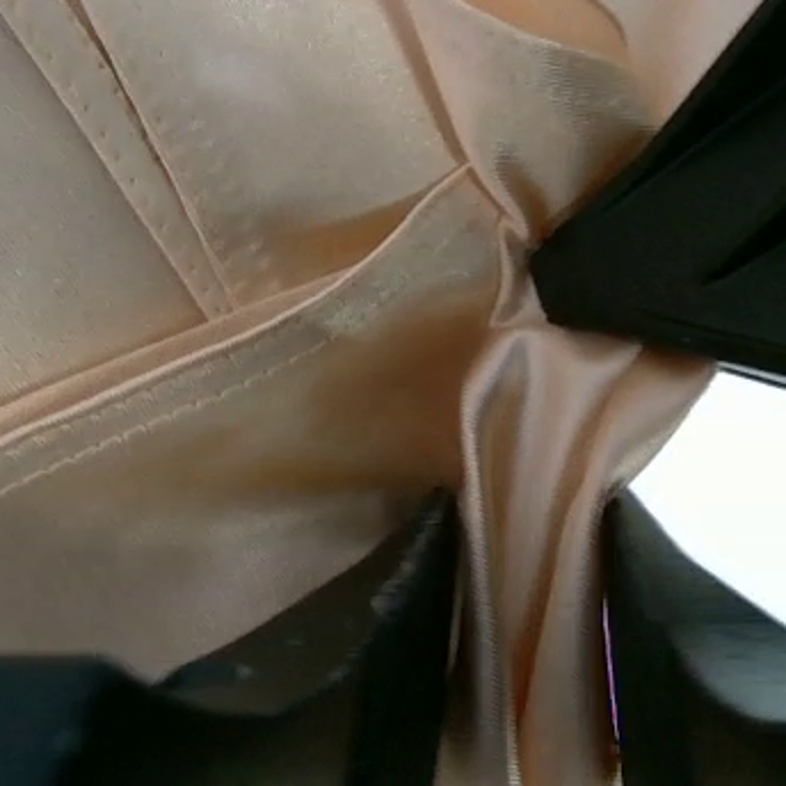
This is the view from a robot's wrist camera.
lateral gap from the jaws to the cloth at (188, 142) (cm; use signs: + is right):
-4.4
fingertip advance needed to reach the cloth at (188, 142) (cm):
2.1
